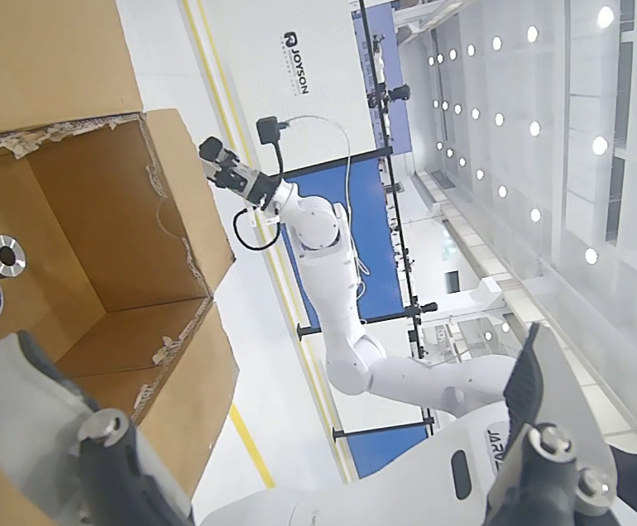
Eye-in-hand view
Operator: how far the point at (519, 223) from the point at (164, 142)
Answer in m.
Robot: 7.77
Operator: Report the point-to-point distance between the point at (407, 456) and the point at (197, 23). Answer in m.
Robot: 3.07
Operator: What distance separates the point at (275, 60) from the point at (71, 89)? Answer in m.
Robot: 2.84
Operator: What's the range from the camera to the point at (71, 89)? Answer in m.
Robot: 0.33
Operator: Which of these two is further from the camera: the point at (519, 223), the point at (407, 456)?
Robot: point at (519, 223)
